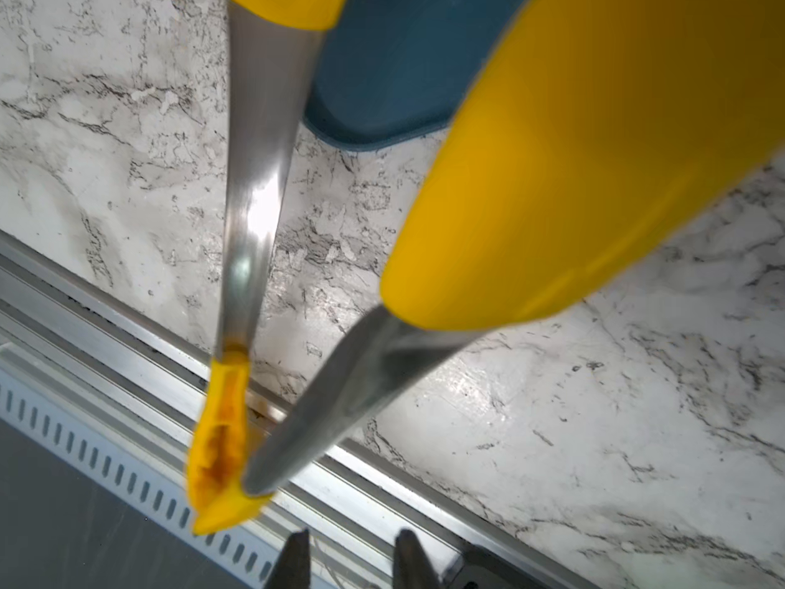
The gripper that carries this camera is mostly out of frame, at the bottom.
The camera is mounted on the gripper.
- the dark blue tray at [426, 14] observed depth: 174 mm
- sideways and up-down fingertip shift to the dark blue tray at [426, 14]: right by 30 mm, up by 117 mm
